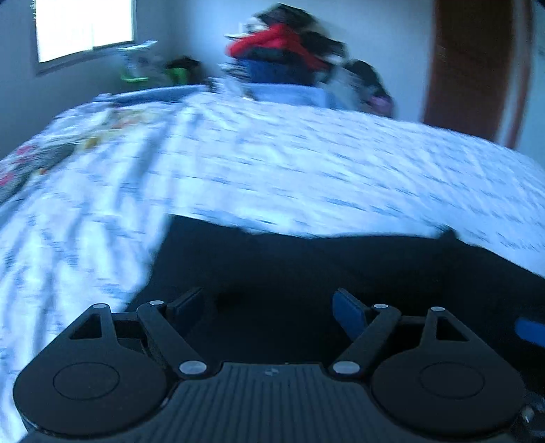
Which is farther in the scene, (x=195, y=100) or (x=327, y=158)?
(x=195, y=100)

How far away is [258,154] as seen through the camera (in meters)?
0.42

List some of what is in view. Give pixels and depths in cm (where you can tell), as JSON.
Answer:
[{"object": "brown door", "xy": [474, 66]}, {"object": "bright window", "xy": [84, 27]}, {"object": "red jacket", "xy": [278, 36], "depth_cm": 177.3}]

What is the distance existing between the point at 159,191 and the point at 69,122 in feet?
2.87

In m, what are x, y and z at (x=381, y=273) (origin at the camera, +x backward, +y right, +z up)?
(-0.209, 0.094, -0.044)

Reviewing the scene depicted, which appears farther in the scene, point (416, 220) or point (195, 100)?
point (195, 100)

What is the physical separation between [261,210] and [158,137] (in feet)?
1.09

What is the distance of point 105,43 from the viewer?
1.73 metres

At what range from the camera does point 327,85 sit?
185.8 centimetres

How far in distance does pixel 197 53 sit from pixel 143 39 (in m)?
0.67

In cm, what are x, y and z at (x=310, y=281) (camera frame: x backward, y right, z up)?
(-20.3, 3.0, -4.8)

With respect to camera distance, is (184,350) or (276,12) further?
(276,12)

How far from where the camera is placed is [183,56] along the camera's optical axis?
8.355 feet

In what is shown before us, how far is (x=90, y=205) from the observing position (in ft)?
1.00

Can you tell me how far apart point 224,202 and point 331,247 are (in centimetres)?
14.3

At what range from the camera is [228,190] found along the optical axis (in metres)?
0.33

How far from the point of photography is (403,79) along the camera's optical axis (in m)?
2.08

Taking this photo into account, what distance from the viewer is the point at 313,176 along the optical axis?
360 millimetres
